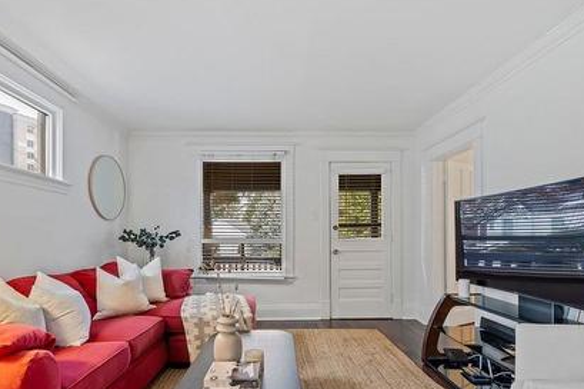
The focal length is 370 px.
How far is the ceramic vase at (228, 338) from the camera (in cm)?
204.1
